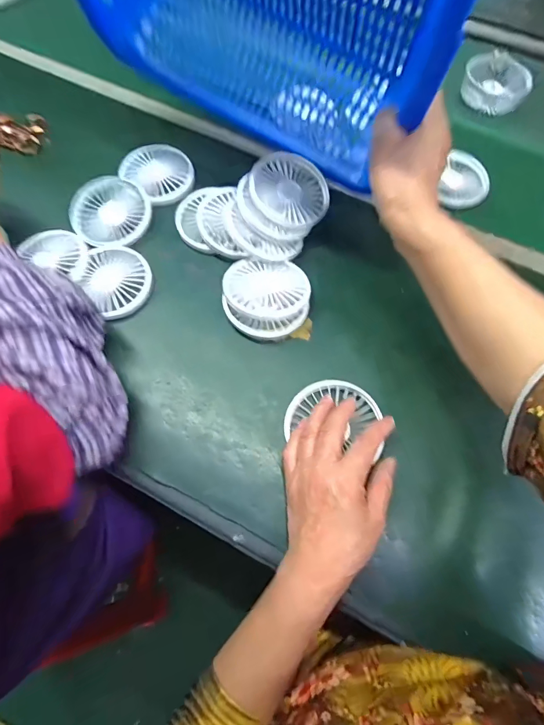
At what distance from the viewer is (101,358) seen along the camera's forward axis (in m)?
0.312

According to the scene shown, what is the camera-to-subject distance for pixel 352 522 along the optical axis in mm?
277

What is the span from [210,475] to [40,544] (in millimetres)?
199

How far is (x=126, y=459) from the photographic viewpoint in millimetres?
343

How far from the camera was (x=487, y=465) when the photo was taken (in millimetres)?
352

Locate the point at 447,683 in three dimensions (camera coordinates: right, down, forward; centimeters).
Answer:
(12.1, 22.1, 25.7)

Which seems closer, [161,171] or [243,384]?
[243,384]

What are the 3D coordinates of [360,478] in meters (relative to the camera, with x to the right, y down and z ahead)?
(0.069, 0.091, 0.290)

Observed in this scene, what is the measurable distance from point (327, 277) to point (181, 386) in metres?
0.200

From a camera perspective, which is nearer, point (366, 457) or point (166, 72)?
point (366, 457)

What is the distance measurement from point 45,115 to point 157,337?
37.7cm

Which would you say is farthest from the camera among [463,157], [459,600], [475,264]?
[463,157]

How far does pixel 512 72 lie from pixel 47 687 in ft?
4.702

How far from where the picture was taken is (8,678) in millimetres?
349

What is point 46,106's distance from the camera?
1.668 feet

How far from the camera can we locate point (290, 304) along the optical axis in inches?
14.58

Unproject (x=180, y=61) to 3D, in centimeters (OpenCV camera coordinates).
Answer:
(-10.9, -35.8, 44.4)

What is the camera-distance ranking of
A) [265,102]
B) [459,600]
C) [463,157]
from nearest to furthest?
[459,600], [265,102], [463,157]

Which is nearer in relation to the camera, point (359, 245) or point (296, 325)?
point (296, 325)

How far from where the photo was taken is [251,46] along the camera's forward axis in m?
0.422

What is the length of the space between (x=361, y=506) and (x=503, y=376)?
0.144 metres

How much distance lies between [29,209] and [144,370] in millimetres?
275

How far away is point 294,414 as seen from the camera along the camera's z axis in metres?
0.357
